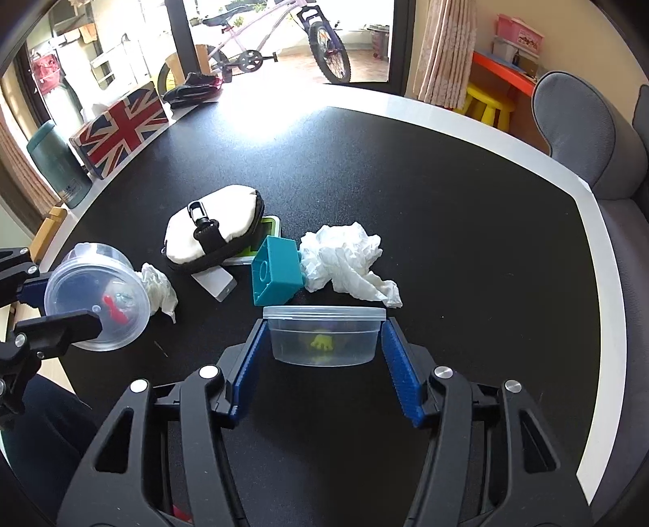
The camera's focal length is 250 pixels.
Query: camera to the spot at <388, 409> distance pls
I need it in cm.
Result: 12.1 cm.
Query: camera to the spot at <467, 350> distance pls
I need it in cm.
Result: 13.4 cm.
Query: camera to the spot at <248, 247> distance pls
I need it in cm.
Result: 17.1 cm.
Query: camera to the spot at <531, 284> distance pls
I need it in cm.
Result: 15.2 cm.
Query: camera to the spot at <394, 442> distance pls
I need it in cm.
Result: 11.0 cm.
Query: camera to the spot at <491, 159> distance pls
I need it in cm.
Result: 23.5 cm.
